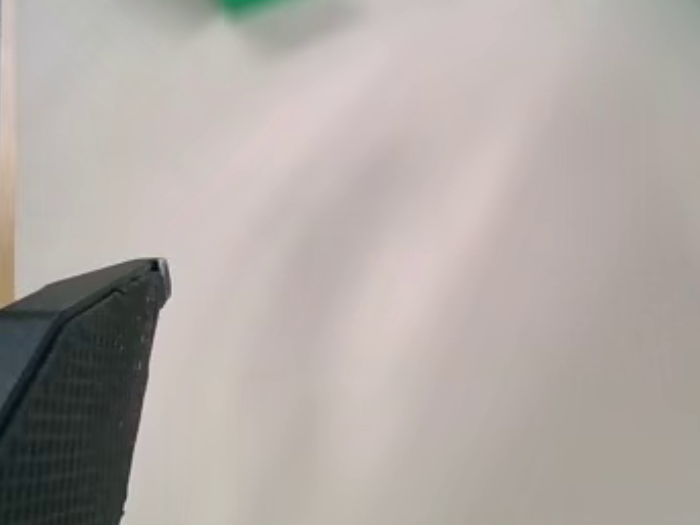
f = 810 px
point (58, 50) camera depth: 23.2 cm
distance point (58, 50) to point (333, 31): 7.8 cm
viewer distance to point (280, 76): 22.1 cm
which farther point (333, 31) or point (72, 427): Point (333, 31)
range to point (437, 76): 21.5 cm
camera-nearest of point (447, 11) and point (345, 391): Point (345, 391)
